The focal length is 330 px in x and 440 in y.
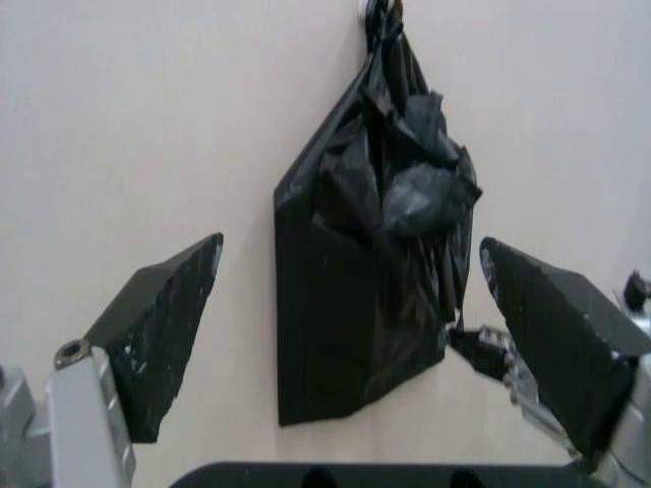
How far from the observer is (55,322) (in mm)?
345

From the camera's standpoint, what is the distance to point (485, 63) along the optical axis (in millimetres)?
505

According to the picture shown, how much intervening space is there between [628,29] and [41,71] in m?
0.915

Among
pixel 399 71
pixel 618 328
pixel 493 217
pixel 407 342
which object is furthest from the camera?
pixel 493 217

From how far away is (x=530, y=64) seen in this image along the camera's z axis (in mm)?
542

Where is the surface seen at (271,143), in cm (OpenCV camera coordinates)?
(-6.1, -9.1, 39.8)

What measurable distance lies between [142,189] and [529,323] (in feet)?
1.196

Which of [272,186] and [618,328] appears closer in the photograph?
[618,328]

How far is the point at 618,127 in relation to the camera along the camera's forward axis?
2.192ft

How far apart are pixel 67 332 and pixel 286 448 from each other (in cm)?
30.5

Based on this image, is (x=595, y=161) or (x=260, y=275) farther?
(x=595, y=161)

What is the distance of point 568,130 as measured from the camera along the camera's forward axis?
609 mm

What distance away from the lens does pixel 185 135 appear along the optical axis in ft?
1.178

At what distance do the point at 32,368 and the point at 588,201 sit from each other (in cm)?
93.0

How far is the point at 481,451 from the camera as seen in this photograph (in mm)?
688

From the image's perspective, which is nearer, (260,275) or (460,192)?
(460,192)

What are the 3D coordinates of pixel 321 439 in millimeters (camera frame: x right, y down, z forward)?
(0, 230, 517)

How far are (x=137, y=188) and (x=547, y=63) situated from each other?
64.5 cm

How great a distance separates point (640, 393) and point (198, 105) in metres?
0.378

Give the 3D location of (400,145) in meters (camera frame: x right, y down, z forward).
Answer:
(0.078, -0.074, 0.330)

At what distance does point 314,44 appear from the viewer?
15.60 inches

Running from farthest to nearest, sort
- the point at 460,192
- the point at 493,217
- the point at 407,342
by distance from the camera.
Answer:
the point at 493,217
the point at 407,342
the point at 460,192

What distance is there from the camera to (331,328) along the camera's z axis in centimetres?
41.8
